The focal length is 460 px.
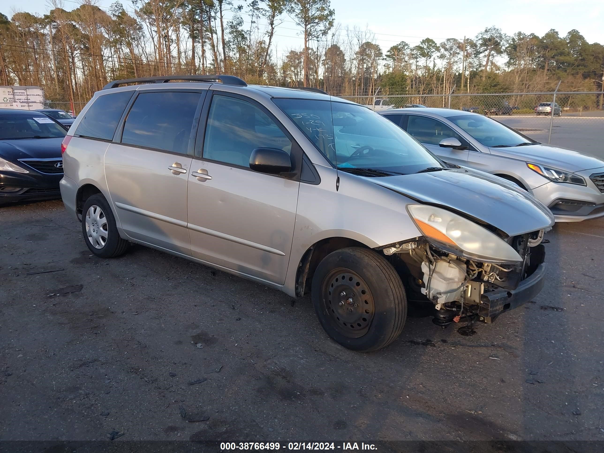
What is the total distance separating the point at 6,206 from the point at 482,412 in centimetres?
829

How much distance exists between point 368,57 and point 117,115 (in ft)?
116

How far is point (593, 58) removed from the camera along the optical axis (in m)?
52.6

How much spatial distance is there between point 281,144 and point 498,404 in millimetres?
2319

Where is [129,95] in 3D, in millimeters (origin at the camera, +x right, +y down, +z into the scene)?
(-1804, -1369, 4840)

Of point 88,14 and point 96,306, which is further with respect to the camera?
point 88,14

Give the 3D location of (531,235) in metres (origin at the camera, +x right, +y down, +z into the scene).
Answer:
(1.65, 0.07, 3.32)

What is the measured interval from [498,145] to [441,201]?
4.59 meters

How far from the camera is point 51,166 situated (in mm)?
7715

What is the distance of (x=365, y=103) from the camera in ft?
68.1

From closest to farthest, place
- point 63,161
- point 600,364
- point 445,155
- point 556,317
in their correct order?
point 600,364 < point 556,317 < point 63,161 < point 445,155

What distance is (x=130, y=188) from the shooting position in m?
4.57

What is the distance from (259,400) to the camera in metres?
2.75

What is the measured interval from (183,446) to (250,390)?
571 mm

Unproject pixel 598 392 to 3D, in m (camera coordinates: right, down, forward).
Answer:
(1.84, 1.03, 2.86)

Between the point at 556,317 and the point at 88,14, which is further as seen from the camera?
the point at 88,14

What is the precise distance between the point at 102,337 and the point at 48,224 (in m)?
4.08

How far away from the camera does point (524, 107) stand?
1934 cm

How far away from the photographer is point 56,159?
784 centimetres

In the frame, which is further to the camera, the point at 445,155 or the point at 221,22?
the point at 221,22

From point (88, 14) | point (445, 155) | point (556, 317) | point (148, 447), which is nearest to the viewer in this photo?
point (148, 447)

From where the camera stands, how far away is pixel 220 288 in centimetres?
446

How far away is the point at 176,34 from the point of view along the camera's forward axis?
38.4m
